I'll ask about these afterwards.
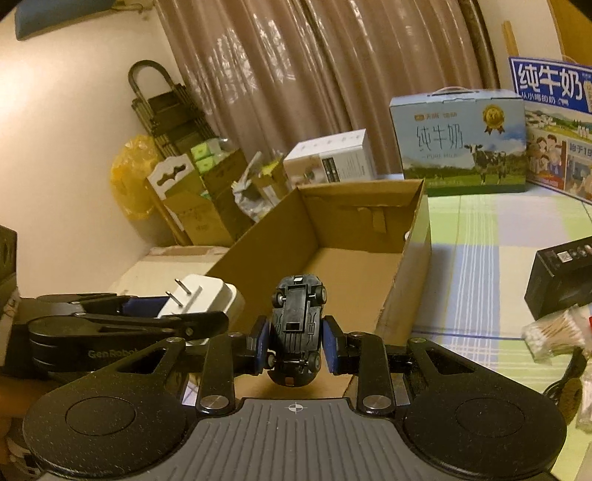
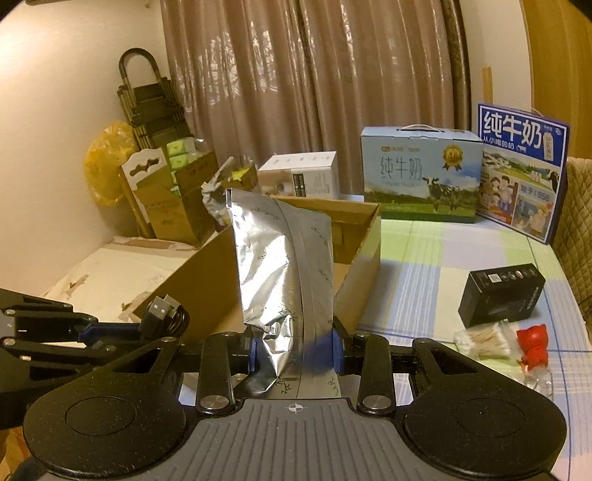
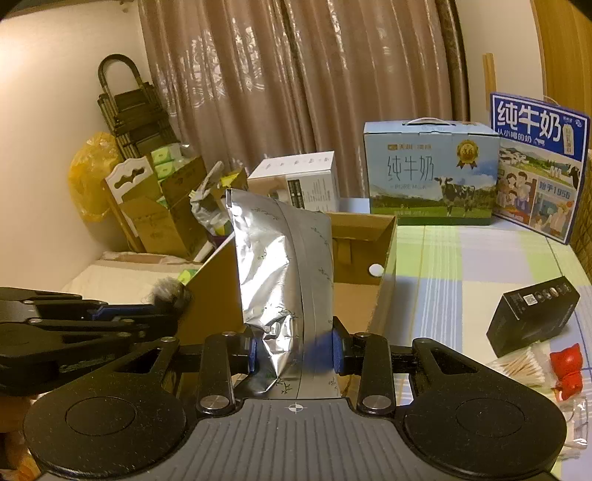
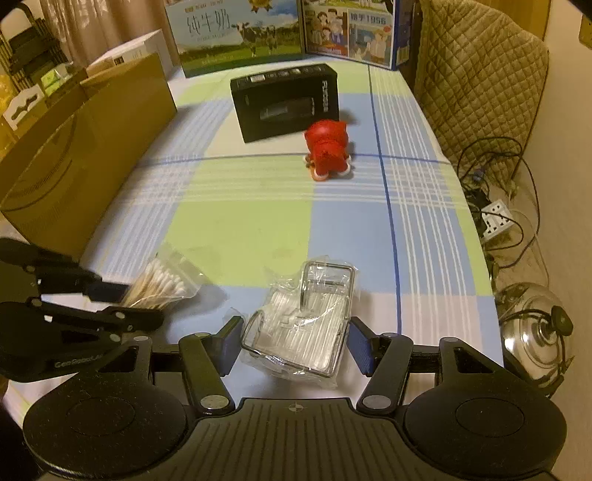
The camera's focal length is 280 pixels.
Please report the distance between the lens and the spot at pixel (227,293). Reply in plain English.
The spot at pixel (227,293) lies at roughly 22.1 centimetres from the camera.
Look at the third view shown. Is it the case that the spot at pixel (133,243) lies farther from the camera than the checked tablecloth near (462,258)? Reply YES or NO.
YES
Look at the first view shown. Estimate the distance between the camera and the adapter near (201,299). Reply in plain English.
As far as I can tell, the adapter near (201,299) is 19.6 centimetres from the camera.
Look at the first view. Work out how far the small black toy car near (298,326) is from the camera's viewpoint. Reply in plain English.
The camera is separated from the small black toy car near (298,326) by 12.3 centimetres.
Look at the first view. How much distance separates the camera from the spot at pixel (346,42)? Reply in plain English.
The spot at pixel (346,42) lies at roughly 108.3 centimetres from the camera.
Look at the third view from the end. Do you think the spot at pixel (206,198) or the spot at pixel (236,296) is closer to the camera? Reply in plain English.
Depth-wise, of the spot at pixel (206,198) and the spot at pixel (236,296), the nearer is the spot at pixel (236,296).
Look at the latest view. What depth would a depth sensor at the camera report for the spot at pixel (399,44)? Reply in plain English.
The range from the camera to the spot at pixel (399,44) is 39.8 centimetres.
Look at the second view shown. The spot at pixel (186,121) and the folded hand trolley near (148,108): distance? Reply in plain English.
The estimated distance from the folded hand trolley near (148,108) to the spot at pixel (186,121) is 34.7 centimetres.
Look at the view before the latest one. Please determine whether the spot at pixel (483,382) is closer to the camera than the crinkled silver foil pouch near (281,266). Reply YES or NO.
YES
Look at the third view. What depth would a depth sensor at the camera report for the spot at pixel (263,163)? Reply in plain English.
The photo places the spot at pixel (263,163) at a depth of 62.4 centimetres.
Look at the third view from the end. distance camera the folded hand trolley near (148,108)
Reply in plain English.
The folded hand trolley near (148,108) is at a depth of 146.6 centimetres.
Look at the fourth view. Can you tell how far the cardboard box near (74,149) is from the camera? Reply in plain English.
From the lens, the cardboard box near (74,149) is about 21.7 centimetres away.
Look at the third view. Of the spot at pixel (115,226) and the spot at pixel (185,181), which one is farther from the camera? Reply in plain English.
Of the spot at pixel (185,181) and the spot at pixel (115,226), the more distant from the viewpoint is the spot at pixel (115,226).
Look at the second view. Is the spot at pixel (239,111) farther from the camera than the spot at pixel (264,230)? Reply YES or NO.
YES
